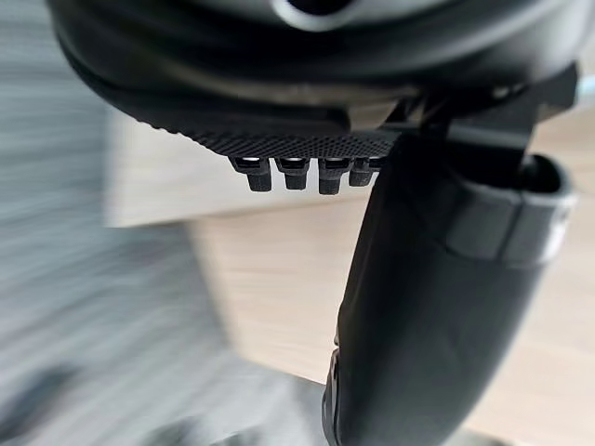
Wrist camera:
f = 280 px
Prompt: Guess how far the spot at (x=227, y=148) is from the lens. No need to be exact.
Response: 3 in

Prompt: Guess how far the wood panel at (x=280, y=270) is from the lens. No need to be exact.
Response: 21 in

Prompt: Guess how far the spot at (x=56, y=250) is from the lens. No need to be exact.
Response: 20 in

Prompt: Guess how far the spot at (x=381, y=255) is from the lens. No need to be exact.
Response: 2 in

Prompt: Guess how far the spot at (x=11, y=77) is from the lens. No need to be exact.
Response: 18 in

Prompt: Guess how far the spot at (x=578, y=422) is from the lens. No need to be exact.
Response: 13 in

